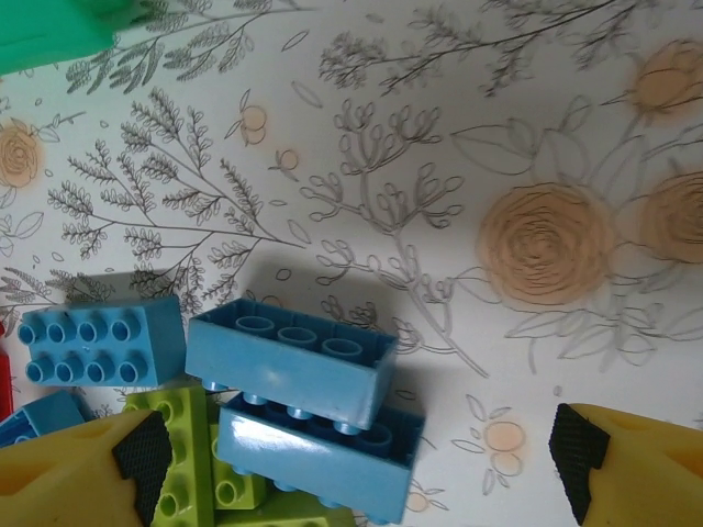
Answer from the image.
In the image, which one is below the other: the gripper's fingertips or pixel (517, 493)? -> Pixel (517, 493).
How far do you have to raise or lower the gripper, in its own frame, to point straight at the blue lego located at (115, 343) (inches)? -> 1.0 inches down.
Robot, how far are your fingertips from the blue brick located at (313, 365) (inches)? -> 1.4 inches.
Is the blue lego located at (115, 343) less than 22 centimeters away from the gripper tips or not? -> Yes.
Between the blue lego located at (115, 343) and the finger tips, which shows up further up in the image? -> The blue lego located at (115, 343).
